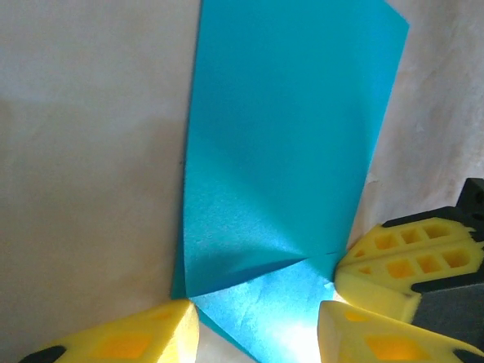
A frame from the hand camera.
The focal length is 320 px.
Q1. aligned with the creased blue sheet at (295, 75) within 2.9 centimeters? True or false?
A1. false

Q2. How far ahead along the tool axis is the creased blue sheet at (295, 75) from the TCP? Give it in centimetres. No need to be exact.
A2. 4 centimeters along the approach axis.

